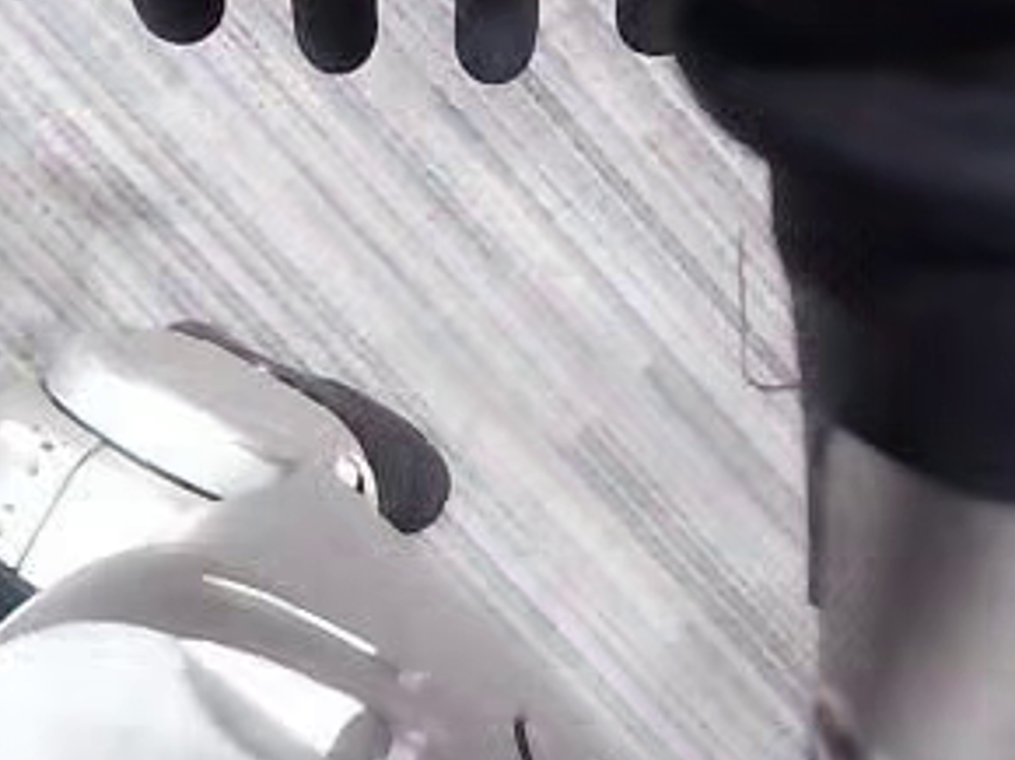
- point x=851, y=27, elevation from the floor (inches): 21.7
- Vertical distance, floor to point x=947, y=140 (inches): 21.7
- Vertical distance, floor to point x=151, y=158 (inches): 0.0
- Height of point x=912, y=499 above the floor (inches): 21.1
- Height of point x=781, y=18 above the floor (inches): 21.5
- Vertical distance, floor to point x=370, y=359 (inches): 0.0
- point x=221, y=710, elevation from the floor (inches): 19.3
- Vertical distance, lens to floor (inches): 24.0
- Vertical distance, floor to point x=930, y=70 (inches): 21.8
